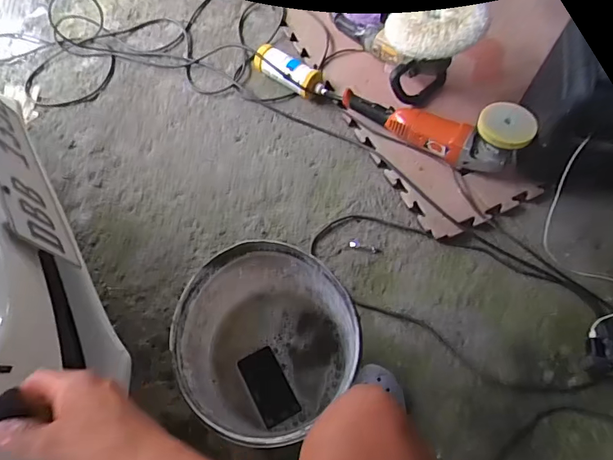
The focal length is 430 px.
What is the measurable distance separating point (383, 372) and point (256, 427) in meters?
0.281

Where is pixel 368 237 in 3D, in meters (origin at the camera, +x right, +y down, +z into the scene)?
(0.153, 0.017, 1.079)

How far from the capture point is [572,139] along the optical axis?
0.891 m

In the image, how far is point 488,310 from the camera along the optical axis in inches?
39.26

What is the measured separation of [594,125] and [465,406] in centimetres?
61.8

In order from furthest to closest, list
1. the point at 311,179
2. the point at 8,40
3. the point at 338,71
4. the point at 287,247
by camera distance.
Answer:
the point at 8,40
the point at 338,71
the point at 311,179
the point at 287,247

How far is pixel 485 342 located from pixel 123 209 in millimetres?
952

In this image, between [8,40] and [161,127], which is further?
[8,40]

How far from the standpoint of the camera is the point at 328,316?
873 mm

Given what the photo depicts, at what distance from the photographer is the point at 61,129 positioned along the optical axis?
1.285m

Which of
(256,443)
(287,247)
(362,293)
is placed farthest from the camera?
(362,293)

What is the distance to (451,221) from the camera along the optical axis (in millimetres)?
1054

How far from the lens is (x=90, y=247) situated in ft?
3.675

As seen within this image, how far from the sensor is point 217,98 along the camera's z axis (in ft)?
4.319

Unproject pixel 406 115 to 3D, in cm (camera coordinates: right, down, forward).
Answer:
(26.1, -29.7, 113.0)

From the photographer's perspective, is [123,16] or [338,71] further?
[123,16]

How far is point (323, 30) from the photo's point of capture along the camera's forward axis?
4.401 feet

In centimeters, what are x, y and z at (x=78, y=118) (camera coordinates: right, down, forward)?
(-68.2, -33.4, 130.1)

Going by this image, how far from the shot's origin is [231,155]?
47.87 inches

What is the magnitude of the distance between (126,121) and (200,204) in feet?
1.231

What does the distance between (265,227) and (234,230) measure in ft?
0.259

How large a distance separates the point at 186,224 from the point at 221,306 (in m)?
0.361

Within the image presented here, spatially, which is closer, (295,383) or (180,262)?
(295,383)
